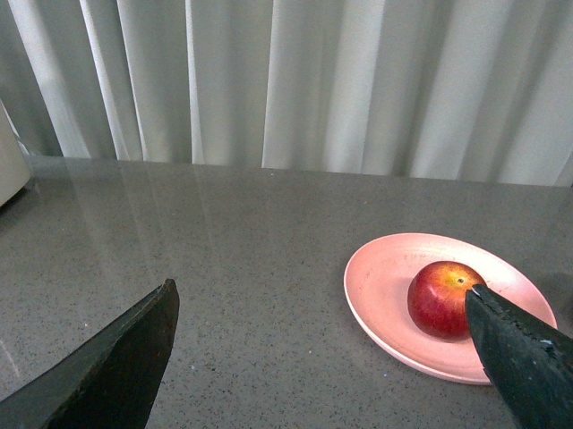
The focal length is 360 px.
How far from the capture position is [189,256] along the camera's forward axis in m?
0.499

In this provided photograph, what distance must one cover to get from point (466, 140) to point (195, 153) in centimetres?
53.8

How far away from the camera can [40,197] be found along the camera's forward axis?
2.129ft

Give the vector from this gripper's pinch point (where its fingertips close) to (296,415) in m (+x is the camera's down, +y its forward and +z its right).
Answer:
(0.150, 0.209, 0.001)

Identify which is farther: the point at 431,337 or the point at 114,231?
the point at 114,231

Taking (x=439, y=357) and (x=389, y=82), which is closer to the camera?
(x=439, y=357)

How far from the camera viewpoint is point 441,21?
0.583m

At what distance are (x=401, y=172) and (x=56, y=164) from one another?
2.448 feet

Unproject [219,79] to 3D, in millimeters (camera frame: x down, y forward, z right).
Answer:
(-262, 667, -124)

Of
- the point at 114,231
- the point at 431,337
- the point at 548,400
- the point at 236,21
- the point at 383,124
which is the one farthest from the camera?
the point at 383,124

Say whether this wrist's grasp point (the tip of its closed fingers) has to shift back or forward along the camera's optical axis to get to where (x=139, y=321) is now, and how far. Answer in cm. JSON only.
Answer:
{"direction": "back", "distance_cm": 2.1}

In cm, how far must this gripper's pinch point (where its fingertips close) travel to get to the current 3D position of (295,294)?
34.1

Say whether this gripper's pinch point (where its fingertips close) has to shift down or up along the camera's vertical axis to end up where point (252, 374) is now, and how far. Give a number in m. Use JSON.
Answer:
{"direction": "down", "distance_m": 0.128}

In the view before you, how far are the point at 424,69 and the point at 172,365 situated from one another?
61.3cm

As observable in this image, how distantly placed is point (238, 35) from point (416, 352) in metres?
0.581

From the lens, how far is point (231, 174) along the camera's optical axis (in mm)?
731

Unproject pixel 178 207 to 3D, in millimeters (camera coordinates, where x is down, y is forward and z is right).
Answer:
(-20, 617, -185)

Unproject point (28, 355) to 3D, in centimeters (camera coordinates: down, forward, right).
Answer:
(13.9, 36.3, -26.4)

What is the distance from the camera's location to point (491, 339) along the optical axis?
0.288 feet

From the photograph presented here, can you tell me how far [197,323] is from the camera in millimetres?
398

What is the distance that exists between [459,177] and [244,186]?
43.2cm

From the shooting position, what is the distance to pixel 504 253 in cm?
50.8

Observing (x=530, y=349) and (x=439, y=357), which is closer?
(x=530, y=349)

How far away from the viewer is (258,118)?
2.356 ft

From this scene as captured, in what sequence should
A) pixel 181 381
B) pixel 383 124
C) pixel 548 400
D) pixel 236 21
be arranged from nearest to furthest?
pixel 548 400 → pixel 181 381 → pixel 236 21 → pixel 383 124

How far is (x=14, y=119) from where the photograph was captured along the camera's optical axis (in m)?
0.771

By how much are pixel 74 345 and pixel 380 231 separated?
0.426 metres
